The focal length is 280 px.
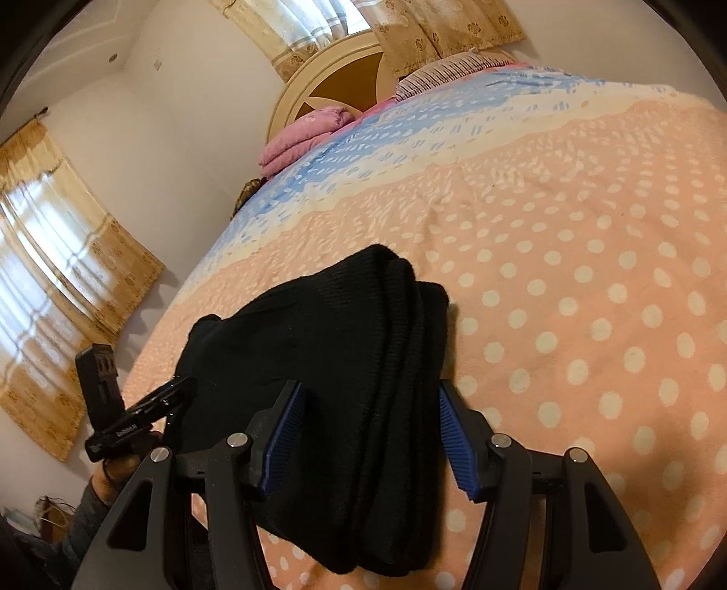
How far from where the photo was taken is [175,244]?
170.7 centimetres

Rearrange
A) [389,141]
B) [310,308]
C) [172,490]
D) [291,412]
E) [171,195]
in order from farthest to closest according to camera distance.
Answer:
[171,195], [389,141], [310,308], [291,412], [172,490]

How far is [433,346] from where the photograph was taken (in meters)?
0.122

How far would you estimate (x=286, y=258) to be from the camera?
36.7 cm

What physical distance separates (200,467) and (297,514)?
0.057 metres

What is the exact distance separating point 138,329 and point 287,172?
1.378 metres

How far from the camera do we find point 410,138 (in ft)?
1.570

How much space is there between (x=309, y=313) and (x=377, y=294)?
0.042m

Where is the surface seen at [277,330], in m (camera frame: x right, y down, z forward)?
(-0.053, 0.011, 0.161)

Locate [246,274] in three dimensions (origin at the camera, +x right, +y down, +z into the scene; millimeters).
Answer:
(-208, -65, 452)

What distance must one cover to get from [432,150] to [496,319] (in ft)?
1.179

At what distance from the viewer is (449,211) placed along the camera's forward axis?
0.209 m

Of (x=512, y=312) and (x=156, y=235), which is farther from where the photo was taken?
(x=156, y=235)

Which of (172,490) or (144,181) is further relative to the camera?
(144,181)

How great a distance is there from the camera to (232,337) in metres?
0.188

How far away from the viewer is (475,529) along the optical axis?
0.074m

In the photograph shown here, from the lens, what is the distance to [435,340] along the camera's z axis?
123 millimetres

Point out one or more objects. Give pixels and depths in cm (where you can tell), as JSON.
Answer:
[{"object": "bed", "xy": [591, 204], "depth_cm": 11.5}, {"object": "curtained window", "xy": [55, 282]}, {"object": "pants", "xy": [327, 327], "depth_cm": 13.9}]
